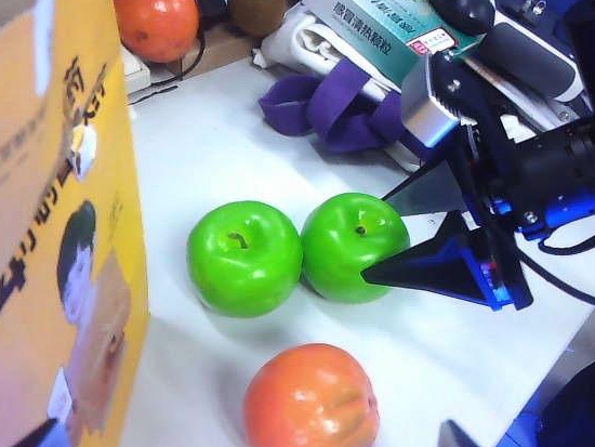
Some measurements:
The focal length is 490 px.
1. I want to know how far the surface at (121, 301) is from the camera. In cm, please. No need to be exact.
Its depth is about 24 cm.
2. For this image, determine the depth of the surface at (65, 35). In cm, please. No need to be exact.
I'd estimate 13 cm.
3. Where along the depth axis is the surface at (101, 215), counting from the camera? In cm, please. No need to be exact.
Around 19 cm.
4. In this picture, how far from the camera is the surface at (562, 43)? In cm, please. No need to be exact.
Somewhere near 53 cm.
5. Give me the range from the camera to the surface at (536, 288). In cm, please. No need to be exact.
Close to 42 cm.
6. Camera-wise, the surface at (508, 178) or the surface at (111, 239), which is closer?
The surface at (111, 239) is closer.
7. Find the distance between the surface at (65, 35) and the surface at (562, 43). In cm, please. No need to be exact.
Roughly 54 cm.
